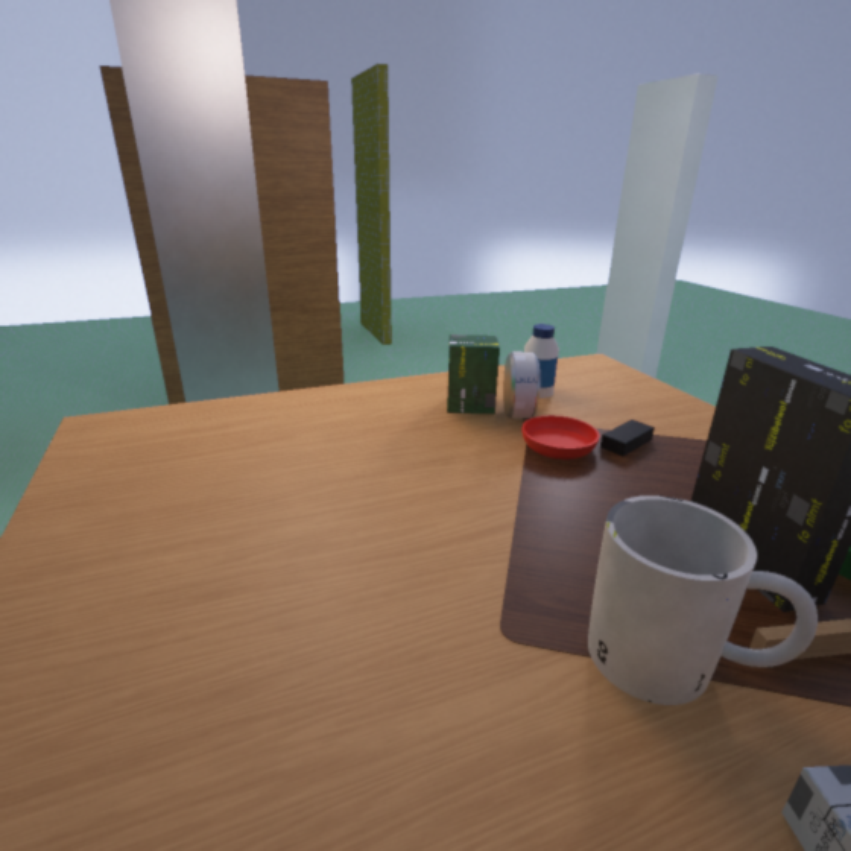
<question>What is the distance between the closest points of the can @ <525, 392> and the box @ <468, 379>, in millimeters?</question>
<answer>11 mm.</answer>
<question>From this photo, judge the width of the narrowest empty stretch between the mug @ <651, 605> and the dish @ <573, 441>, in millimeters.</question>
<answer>221 mm.</answer>
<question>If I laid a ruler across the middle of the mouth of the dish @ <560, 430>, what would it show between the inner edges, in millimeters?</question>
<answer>83 mm.</answer>
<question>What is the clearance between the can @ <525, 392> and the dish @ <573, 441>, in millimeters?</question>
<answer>10 mm.</answer>
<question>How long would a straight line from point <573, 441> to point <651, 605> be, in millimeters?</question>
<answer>350 mm.</answer>
